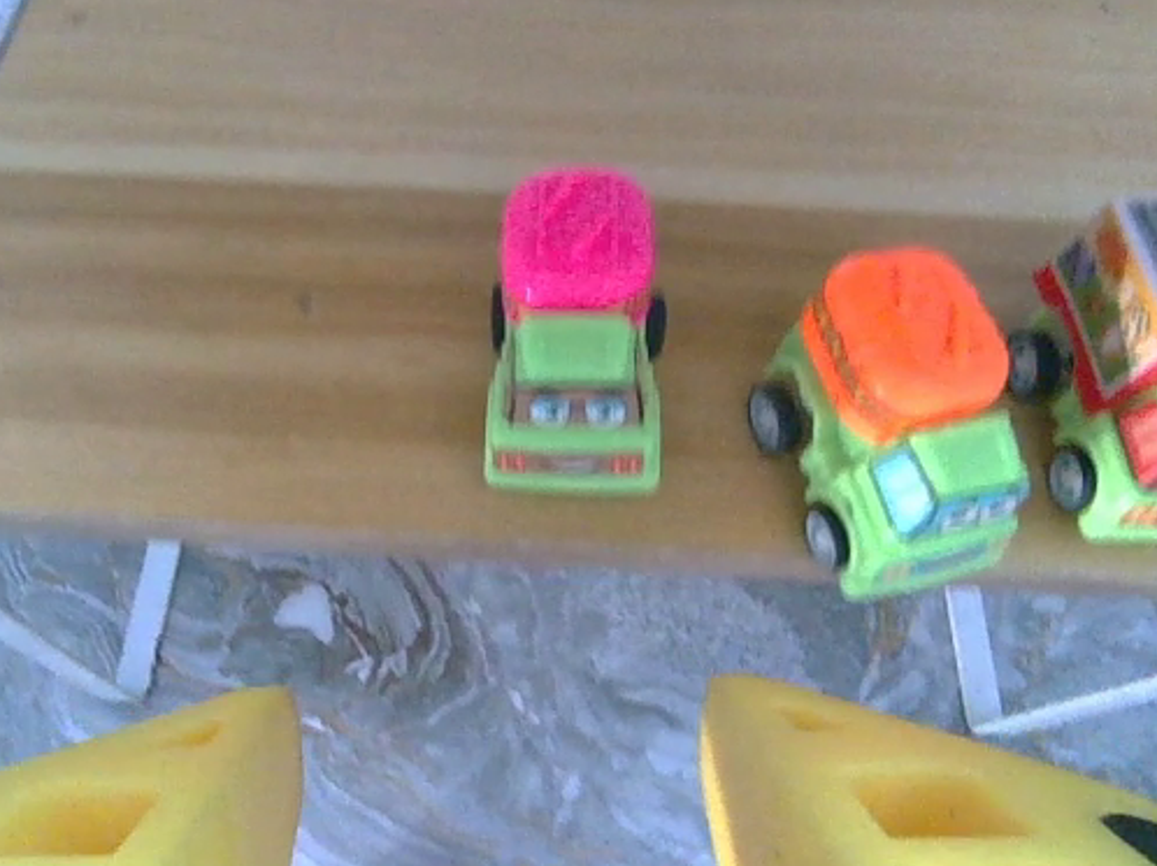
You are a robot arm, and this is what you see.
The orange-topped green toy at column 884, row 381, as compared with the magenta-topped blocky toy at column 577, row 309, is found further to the right in the image.
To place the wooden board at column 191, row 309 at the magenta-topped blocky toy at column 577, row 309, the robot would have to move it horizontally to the right in the image.
